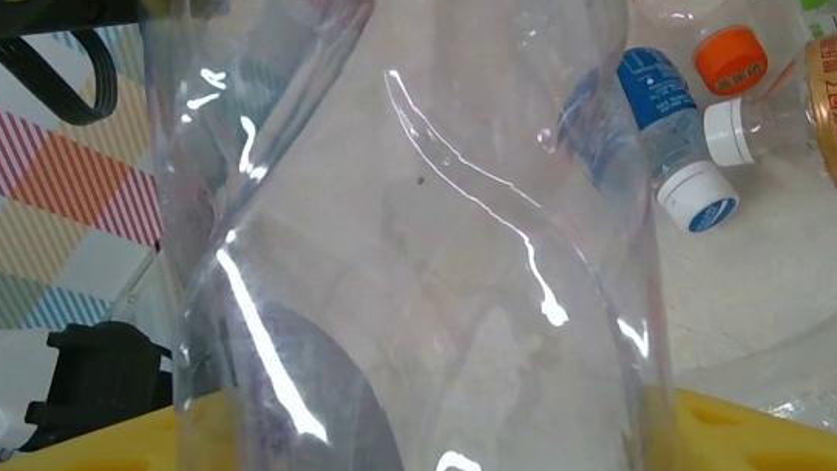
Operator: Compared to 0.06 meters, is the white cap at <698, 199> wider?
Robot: No
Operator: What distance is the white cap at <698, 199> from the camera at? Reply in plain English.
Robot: Looks like 0.272 meters.
